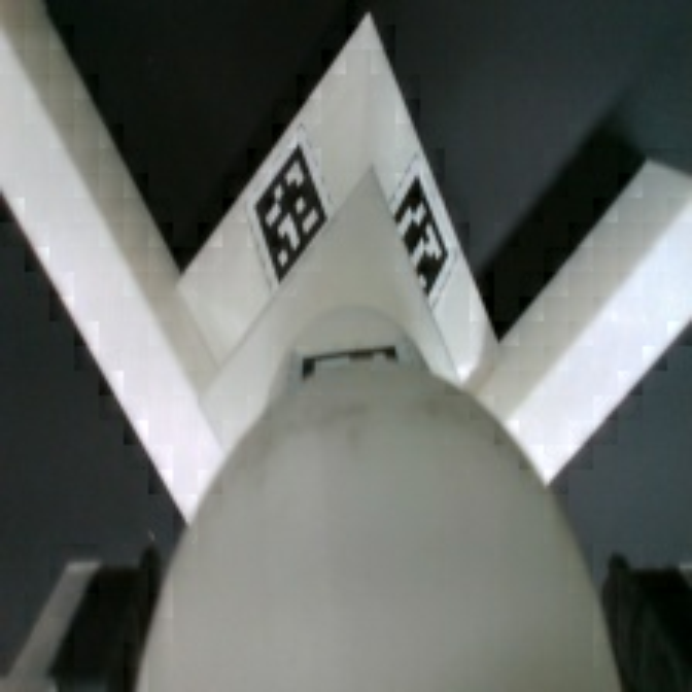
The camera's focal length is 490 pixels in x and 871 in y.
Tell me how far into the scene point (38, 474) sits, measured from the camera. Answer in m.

0.192 meters

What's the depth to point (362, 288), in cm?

12.0 centimeters

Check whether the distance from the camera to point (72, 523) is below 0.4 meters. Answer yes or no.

Yes

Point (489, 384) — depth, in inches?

7.1 inches

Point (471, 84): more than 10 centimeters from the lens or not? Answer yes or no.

Yes

